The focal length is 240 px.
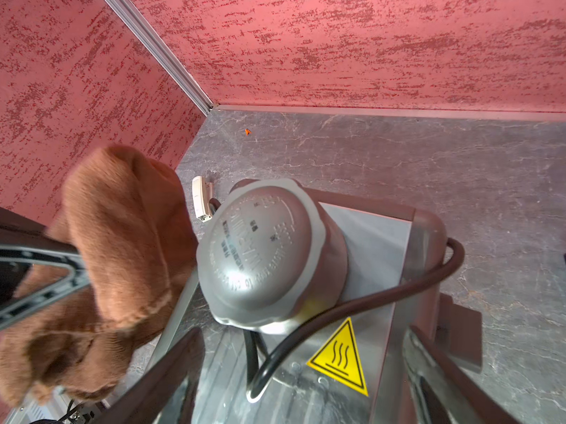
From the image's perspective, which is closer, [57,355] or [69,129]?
[57,355]

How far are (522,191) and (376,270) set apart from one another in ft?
1.258

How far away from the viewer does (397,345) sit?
11.6 centimetres

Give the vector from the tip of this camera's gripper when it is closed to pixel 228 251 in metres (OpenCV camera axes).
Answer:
(-0.032, -0.032, 0.015)

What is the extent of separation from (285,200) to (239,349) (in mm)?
92

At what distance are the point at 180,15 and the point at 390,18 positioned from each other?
469mm

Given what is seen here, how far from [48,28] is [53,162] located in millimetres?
254

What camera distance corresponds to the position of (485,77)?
14.85 inches

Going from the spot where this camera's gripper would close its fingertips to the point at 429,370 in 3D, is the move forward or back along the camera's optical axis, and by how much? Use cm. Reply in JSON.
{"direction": "back", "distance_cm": 2.3}

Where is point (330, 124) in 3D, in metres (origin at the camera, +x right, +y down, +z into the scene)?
(0.114, -0.195, 0.555)

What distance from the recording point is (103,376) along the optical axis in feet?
0.529

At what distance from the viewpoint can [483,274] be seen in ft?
1.061

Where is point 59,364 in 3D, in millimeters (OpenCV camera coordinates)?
(-135, 86, 156)

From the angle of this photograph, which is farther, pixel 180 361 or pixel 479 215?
pixel 479 215

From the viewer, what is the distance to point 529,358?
10.76 inches

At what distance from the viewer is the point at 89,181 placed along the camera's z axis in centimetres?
13.8

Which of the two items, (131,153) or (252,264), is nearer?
(252,264)

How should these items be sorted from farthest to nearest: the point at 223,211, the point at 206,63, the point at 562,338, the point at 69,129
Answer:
the point at 206,63 > the point at 69,129 > the point at 562,338 > the point at 223,211

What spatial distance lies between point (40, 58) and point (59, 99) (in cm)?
7.3

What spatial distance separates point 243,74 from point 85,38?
0.351 meters

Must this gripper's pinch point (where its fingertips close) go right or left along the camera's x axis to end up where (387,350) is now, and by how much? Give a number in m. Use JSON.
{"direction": "right", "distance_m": 0.045}

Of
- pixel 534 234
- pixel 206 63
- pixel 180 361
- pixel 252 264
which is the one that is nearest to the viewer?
pixel 180 361

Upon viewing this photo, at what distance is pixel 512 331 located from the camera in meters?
0.288

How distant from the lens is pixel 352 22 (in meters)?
0.397

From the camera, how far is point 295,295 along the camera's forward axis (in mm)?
101

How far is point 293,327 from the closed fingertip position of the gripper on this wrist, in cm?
1.3

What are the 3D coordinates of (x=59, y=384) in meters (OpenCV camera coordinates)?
(-0.137, 0.099, 0.159)
